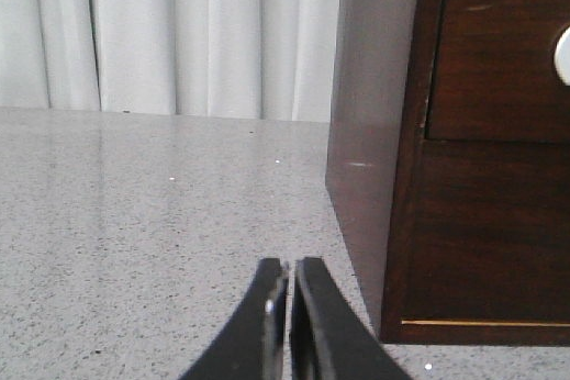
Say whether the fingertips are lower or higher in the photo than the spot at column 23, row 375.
The fingertips are higher in the photo.

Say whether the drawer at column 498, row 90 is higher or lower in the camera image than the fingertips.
In the camera image, the drawer at column 498, row 90 appears higher than the fingertips.

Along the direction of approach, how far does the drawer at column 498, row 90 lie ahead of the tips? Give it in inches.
Estimated 6.1 in.

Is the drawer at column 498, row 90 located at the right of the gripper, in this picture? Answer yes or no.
Yes.

